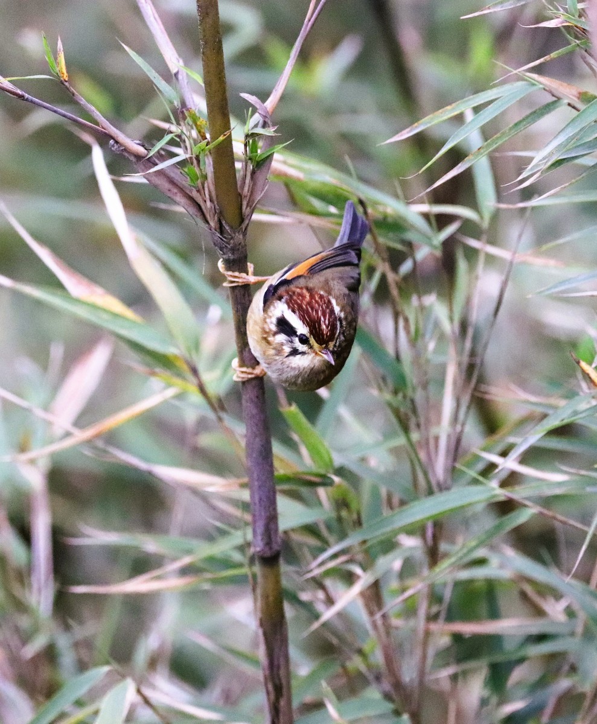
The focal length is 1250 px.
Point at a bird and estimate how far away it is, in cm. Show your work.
Position in the image: (310, 312)
Edge pixels: (277, 381), (358, 213)
Size in pixels = √((358 - 277)² + (381 - 213)²) = 187 px
Physical size ≈ 7.4 cm
Distance = focal length × physical size / size in pixels = 1250 × 7.4 / 187 = 49.5 cm
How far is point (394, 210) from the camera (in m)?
0.484
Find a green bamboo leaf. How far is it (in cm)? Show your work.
Position in the image: (445, 507)
Edge pixels: (313, 564), (585, 481)
Size in pixels = √((585 - 313)² + (564 - 481)²) = 284 px
Physical size ≈ 10.2 cm
Distance = focal length × physical size / size in pixels = 1250 × 10.2 / 284 = 44.9 cm
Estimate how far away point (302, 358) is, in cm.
49.6
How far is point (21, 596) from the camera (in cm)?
57.7
